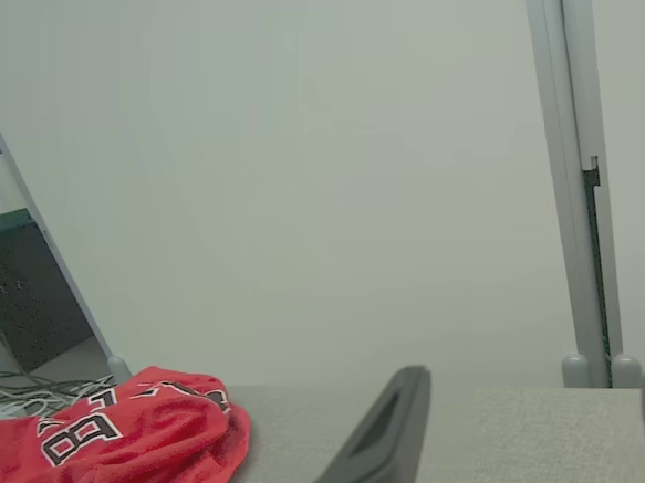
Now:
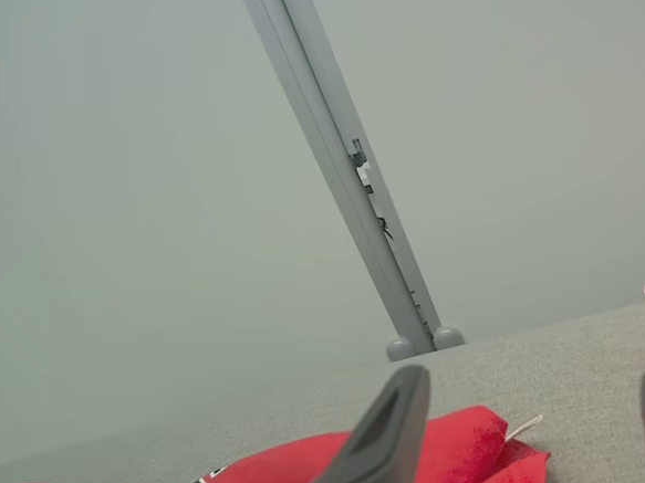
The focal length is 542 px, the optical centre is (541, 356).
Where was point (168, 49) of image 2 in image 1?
[447, 45]
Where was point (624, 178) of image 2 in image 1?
out of view
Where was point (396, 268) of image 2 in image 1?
[595, 287]
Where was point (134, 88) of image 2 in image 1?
[407, 76]
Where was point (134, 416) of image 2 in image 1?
[320, 365]
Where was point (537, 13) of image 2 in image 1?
out of view
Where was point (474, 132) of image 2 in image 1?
out of view
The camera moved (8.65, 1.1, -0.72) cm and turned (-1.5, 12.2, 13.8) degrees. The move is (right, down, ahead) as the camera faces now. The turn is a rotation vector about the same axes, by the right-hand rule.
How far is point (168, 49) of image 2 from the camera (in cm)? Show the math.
In image 1: (447, 45)
Lens distortion: too large to triangulate
Depth ≈ 57.1 cm
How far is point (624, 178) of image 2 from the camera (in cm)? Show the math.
In image 1: out of view, so can't triangulate
Depth ≈ 64.3 cm
